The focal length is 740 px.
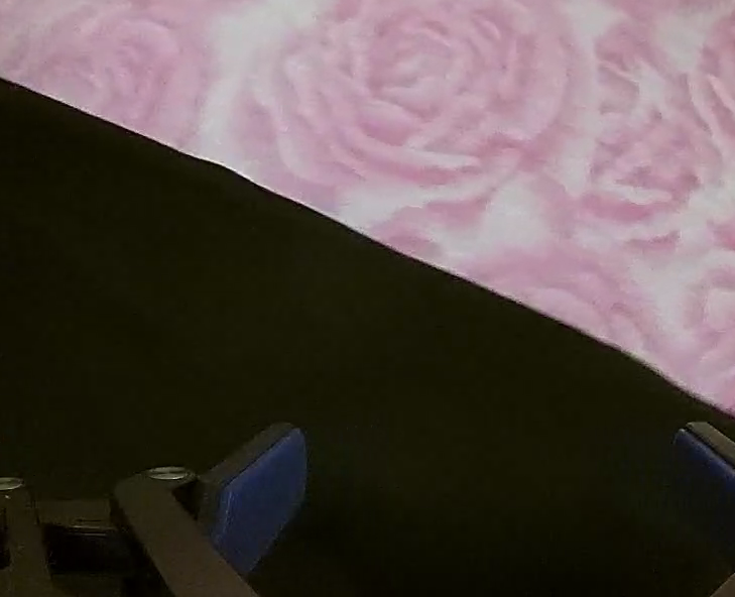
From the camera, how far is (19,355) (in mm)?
251

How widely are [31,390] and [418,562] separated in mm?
145

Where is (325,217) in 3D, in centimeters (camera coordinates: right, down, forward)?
(-1.5, -2.9, 26.7)

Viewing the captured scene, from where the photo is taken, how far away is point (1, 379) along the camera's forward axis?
249 mm

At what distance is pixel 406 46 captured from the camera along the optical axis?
0.948 feet

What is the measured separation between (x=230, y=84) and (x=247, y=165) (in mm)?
38

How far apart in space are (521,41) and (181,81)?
138 mm

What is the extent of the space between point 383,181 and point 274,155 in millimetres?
42

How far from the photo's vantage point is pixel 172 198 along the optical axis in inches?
10.57

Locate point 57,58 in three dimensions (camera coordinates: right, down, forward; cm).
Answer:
(-13.4, -9.9, 29.0)

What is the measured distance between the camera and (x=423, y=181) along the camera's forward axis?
271mm

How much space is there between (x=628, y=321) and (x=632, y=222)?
39 millimetres

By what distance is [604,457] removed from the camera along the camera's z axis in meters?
0.24

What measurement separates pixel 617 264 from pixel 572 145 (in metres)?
0.05

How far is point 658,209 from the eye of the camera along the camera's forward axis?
26.7 cm

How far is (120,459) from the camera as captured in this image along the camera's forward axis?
0.24 m

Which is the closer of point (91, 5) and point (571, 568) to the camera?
point (571, 568)

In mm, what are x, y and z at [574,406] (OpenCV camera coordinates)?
(69, 37, 245)

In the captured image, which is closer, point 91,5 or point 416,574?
point 416,574

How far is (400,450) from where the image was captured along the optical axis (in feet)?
0.79
